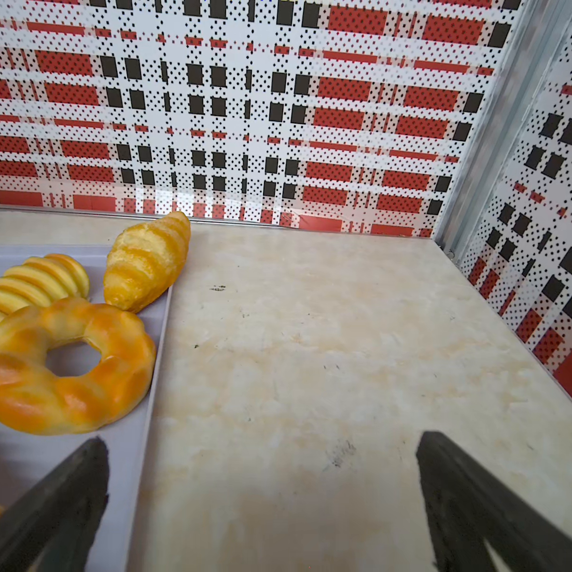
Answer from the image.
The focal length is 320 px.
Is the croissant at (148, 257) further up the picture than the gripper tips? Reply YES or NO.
YES
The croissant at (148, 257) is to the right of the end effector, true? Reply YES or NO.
NO
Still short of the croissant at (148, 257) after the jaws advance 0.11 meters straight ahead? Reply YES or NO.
YES
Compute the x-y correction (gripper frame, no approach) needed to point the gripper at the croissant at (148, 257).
4.0 inches left; 1.0 inches down
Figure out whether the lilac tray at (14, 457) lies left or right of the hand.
Left
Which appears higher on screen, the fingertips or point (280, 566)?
The fingertips
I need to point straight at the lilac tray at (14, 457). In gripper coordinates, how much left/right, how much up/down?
5.8 inches left; 3.4 inches down
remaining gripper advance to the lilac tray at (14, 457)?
2.6 inches
